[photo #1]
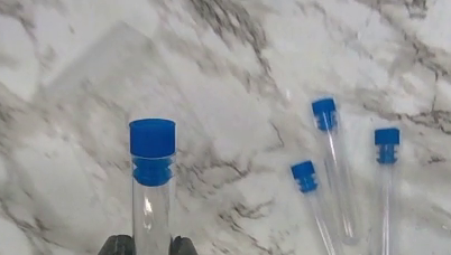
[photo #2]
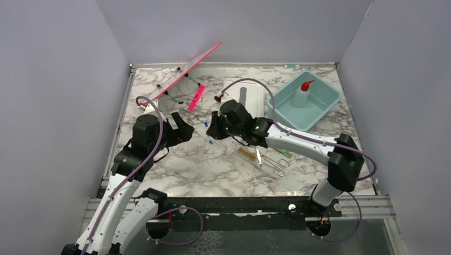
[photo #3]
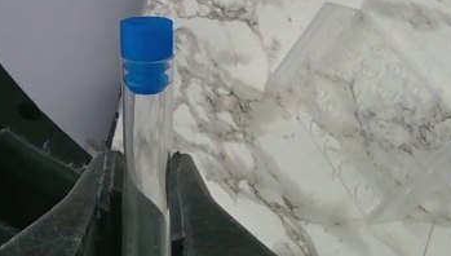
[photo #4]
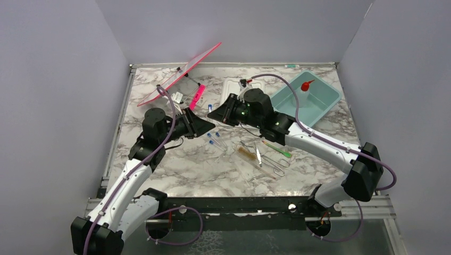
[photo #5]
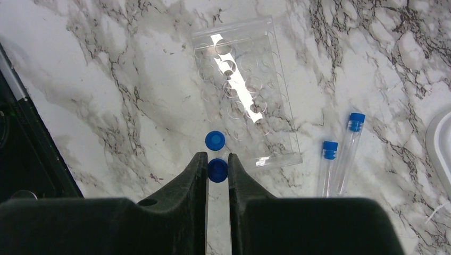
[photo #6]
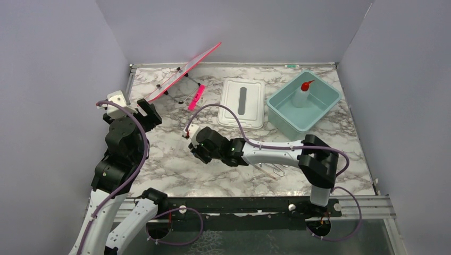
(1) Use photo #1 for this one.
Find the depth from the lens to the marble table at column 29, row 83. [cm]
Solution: 37.3
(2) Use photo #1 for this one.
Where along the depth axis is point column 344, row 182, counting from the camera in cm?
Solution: 28.6
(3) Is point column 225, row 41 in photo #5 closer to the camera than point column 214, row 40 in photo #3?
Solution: Yep
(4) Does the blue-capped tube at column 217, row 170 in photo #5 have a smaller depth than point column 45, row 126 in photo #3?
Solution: Yep
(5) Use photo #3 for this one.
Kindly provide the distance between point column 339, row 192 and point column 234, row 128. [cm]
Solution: 12.4
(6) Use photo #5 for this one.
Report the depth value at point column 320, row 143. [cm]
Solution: 23.1
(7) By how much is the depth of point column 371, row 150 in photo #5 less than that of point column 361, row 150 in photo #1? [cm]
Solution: 5.8
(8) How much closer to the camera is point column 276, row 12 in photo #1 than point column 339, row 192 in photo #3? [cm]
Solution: 10.9
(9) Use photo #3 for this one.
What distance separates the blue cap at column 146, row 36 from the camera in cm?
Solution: 12.4
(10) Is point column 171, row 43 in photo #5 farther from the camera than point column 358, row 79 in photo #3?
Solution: Nope
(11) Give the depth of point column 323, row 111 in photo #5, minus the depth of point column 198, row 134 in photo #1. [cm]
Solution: -8.9
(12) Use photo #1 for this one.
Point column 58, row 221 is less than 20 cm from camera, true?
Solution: Nope
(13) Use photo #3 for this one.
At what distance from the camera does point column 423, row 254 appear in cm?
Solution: 37.6
